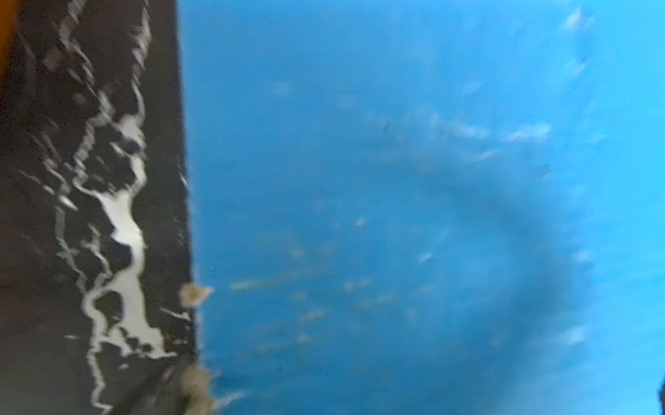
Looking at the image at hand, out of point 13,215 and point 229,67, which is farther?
point 13,215

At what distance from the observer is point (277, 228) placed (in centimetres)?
10.3

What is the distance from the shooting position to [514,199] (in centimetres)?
11.0

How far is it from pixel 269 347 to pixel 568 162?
78mm

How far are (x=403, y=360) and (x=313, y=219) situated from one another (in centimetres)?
3.4

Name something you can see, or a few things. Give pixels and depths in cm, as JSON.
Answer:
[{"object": "blue box", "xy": [578, 27], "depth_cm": 11.1}]

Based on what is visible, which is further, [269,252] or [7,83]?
[7,83]

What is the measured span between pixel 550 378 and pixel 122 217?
0.563ft

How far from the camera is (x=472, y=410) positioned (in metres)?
0.11

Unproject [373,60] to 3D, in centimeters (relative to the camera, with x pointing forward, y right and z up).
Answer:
(10.5, 0.9, 3.1)

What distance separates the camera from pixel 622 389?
0.11 metres

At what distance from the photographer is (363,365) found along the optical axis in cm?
10.6

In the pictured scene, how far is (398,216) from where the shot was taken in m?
0.11

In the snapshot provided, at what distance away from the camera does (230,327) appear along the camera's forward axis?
4.04 inches

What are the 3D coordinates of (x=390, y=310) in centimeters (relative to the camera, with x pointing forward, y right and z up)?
(10.6, 1.3, -2.0)

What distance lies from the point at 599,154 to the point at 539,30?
3.4 centimetres

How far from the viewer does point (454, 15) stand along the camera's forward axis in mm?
107
